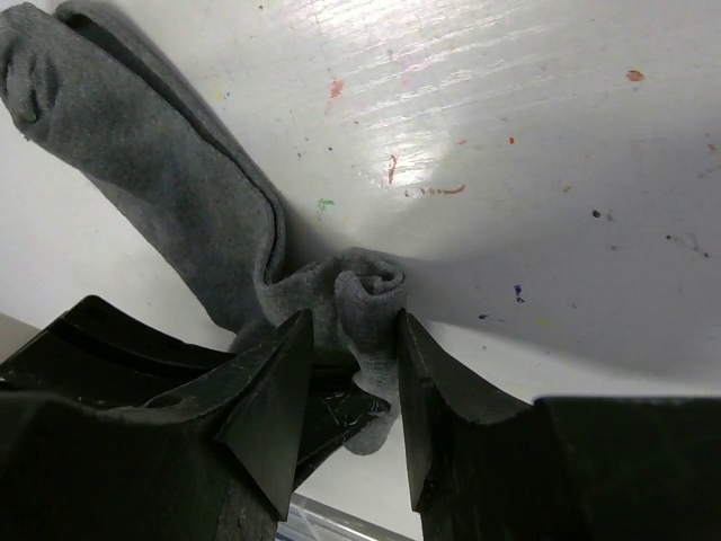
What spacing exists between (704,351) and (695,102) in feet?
0.21

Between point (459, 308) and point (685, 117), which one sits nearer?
point (685, 117)

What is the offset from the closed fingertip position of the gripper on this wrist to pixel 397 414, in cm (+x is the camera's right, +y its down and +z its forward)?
(1.7, 4.1, 3.2)

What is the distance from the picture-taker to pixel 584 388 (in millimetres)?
137

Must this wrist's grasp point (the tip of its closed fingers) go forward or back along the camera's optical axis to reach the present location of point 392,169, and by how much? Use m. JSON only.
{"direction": "back", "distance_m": 0.020}

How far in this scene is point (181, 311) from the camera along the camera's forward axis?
0.25 m

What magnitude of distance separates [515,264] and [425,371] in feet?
0.16

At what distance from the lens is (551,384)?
0.469 ft

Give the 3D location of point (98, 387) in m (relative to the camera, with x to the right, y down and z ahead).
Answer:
(-0.089, 0.039, 0.144)

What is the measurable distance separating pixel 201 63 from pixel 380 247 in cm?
8.4

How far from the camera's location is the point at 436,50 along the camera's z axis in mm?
105

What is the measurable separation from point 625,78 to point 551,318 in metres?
0.07

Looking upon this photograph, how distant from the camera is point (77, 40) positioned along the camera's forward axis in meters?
0.15

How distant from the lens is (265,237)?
161mm

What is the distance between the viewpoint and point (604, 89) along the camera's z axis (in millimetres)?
92

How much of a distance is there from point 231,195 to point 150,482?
0.13 metres

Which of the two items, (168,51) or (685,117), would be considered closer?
(685,117)

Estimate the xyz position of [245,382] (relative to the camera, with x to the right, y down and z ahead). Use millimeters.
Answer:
(-24, 22, 86)

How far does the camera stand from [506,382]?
15.3cm

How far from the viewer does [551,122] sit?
0.10m

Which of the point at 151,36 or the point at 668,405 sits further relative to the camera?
the point at 151,36

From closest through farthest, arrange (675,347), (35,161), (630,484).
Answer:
1. (630,484)
2. (675,347)
3. (35,161)

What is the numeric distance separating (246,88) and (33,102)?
95mm

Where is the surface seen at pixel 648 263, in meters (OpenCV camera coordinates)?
(0.068, -0.001, 0.107)

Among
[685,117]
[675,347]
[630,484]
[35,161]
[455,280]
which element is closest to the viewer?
[630,484]

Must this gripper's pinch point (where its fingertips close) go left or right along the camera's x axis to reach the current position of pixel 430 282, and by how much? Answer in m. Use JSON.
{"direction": "right", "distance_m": 0.025}

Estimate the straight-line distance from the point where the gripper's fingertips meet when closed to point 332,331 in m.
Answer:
0.02
